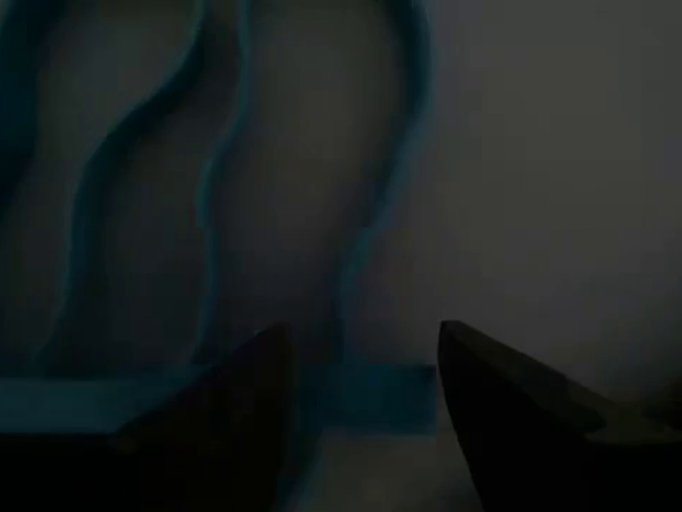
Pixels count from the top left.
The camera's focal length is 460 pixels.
Please report the distance between the lens and pixel (341, 361).
[A] 3.5 in [B] 5.3 in
[B]
Calculate the distance from pixel (583, 364) to pixel (632, 249).
[A] 0.9 in [B] 0.6 in [C] 1.6 in
[C]
Which is closer to where the photo was taken from, pixel (418, 381) or pixel (632, 249)?
[A] pixel (632, 249) [B] pixel (418, 381)
[B]
From where the camera stands, is pixel (279, 293) or pixel (569, 367) closer?
[A] pixel (569, 367) [B] pixel (279, 293)
[B]
Estimate the camera's range to pixel (583, 364).
[A] 5.9 in [B] 12.6 in [C] 4.0 in [D] 8.6 in
[A]
how far pixel (418, 381) from pixel (341, 361)
[A] 0.9 in [B] 2.0 in
[A]
